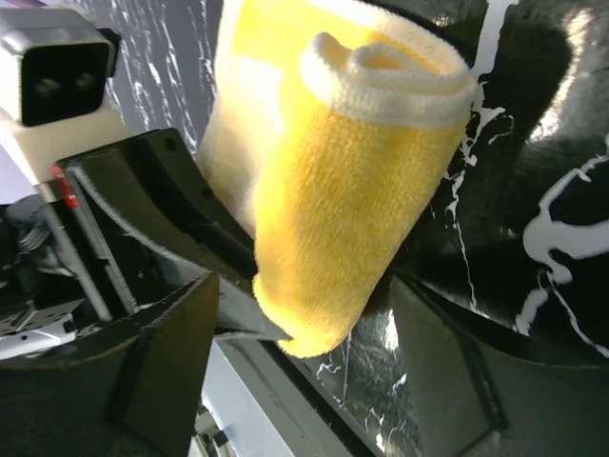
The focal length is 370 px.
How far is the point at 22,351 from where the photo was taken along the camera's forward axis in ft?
1.254

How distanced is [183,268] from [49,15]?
0.396 ft

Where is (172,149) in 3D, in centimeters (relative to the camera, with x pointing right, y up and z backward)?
(-7.3, 4.4, -20.0)

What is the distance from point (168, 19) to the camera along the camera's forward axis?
0.266m

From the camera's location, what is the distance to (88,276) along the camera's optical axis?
0.184 meters

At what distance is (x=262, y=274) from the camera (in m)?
0.140

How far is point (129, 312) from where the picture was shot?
0.627 feet

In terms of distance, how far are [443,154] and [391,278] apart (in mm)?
76

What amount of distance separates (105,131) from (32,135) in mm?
33

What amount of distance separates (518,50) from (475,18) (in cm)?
1.5

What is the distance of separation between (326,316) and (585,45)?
0.107m

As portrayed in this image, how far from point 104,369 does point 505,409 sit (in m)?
0.072

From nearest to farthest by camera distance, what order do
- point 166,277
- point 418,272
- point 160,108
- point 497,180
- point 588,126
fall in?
1. point 588,126
2. point 497,180
3. point 418,272
4. point 166,277
5. point 160,108

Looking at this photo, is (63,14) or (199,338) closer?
(199,338)

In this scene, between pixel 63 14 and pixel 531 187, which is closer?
pixel 531 187

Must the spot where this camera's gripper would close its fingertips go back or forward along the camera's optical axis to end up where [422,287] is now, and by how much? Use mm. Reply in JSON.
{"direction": "back", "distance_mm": 24}

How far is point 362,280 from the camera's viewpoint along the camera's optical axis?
0.127 meters

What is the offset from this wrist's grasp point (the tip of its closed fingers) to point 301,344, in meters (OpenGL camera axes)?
(-0.001, -0.029, -0.014)

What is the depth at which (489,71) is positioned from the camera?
99 millimetres

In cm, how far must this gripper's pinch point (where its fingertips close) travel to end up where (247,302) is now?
3.4

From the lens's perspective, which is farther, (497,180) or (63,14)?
(63,14)

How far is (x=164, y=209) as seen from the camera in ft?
0.657

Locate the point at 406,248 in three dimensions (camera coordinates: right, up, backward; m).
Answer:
(0.039, -0.006, -0.149)

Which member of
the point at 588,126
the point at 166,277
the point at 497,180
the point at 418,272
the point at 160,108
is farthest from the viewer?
the point at 160,108

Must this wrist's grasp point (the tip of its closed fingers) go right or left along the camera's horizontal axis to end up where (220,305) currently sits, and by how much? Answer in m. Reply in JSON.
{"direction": "left", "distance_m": 0.040}

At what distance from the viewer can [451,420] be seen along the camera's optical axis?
0.090 meters

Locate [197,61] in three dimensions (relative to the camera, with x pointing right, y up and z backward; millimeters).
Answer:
(-75, 116, -251)
